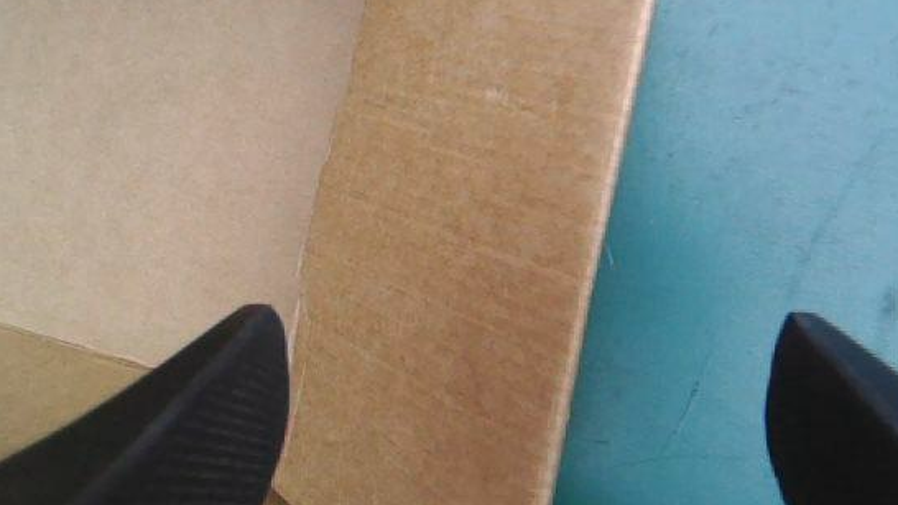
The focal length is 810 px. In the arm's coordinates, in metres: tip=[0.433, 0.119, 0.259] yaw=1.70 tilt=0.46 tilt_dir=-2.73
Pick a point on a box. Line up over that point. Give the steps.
Box: at (321, 38)
Going straight down, the gripper lands at: (556, 324)
Offset right in the picture ≈ -0.103 m
Offset up in the picture ≈ 0.088 m
Picture right, in the arm's axes = (cos(yaw), sin(yaw)) = (cos(1.70), sin(1.70)) = (-0.129, 0.992)
Picture up, in the arm's axes = (-sin(yaw), cos(yaw)) = (-0.992, -0.129)
Move = offset right × picture right + offset up × picture up = -0.103 × (-0.129, 0.992) + 0.088 × (-0.992, -0.129) = (-0.074, -0.114) m
Target = tip + move = (0.433, 0.119) + (-0.074, -0.114) = (0.359, 0.005) m
Distance to move = √((-0.074)² + (-0.114)²) = 0.136 m
Lined up before the move (within 0.02 m)? 0.136 ≥ 0.02, so no
